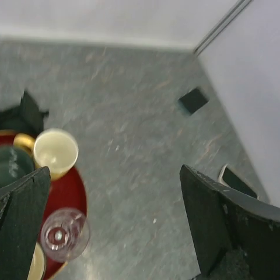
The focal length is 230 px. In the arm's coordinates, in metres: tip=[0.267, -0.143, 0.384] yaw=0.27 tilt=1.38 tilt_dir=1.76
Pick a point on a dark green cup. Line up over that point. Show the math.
Dark green cup: at (3, 166)
Going straight down, the gripper lands at: (49, 226)
Error right in the image ≈ -0.097 m
Error up in the image ≈ 0.106 m
Image right, in the arm's axes = (cos(yaw), sin(yaw)) = (cos(0.27), sin(0.27)) = (0.964, 0.267)
Image up, in the arm's axes = (-sin(yaw), cos(yaw)) = (-0.267, 0.964)
Move = error right × image right + error up × image up = -0.097 × (0.964, 0.267) + 0.106 × (-0.267, 0.964) = (-0.122, 0.076) m
Target = tip + move = (0.267, -0.143) + (-0.122, 0.076) = (0.145, -0.067) m
Distance to move = √((-0.122)² + 0.076²) = 0.144 m
Lined up before the move (within 0.02 m)? 0.144 ≥ 0.02, so no
